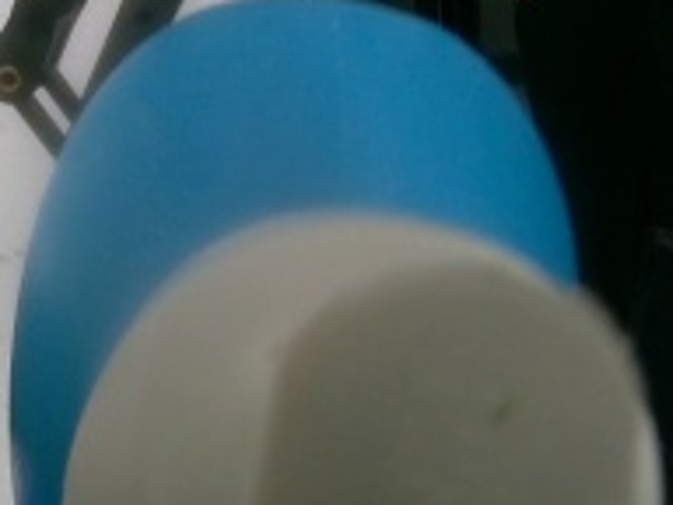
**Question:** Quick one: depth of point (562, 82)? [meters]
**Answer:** 0.506

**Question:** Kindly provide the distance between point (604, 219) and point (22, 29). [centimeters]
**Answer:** 44.3

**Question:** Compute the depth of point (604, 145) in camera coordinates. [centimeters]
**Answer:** 50.8

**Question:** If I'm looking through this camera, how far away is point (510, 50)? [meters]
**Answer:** 0.142

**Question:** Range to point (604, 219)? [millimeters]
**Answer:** 513

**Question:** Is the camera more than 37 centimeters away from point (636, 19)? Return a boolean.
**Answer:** true

